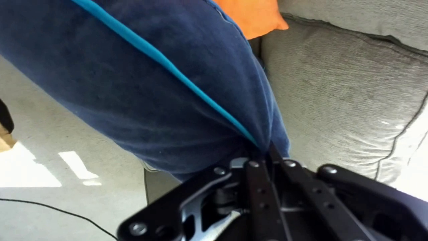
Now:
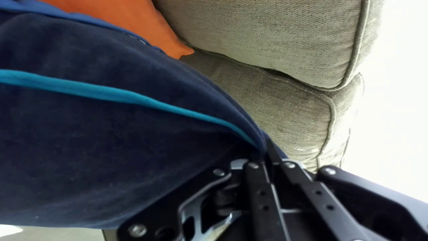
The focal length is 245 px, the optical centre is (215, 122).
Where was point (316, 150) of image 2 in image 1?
[400, 126]
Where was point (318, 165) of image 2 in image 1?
[393, 149]
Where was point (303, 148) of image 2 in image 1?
[388, 121]
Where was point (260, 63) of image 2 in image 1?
[365, 29]
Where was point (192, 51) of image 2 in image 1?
[286, 20]
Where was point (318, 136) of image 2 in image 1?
[410, 107]
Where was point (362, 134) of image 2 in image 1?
out of view
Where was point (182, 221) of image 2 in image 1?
on the gripper
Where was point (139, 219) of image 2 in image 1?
on the gripper
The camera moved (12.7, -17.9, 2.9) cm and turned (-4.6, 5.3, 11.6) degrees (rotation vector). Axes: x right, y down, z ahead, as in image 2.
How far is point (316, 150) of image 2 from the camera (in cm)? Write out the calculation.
In image 1: (400, 126)
Lens distortion: small
With the camera's turn undone = (400, 126) rotated by (4.6, -5.3, -11.6) degrees = (363, 74)
Parallax in y = 74 - 150 = -76 px
Pixels from centre = 74 - 122 = -48 px
Depth = (focal length * move down - pixels from centre * move ahead) / parallax = (245 * (-17.9) - (-48) * 2.9) / (-76) = (-4385.5 - (-139.2)) / (-76) = -4246.3 / (-76) = 55.9 cm
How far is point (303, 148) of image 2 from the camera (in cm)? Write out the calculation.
In image 1: (388, 121)
Lens distortion: small
With the camera's turn undone = (388, 121) rotated by (4.6, -5.3, -11.6) degrees = (352, 71)
Parallax in y = 71 - 148 = -77 px
Pixels from centre = 71 - 122 = -51 px
Depth = (focal length * move down - pixels from centre * move ahead) / parallax = (245 * (-17.9) - (-51) * 2.9) / (-77) = (-4385.5 - (-147.9)) / (-77) = -4237.6 / (-77) = 55.0 cm
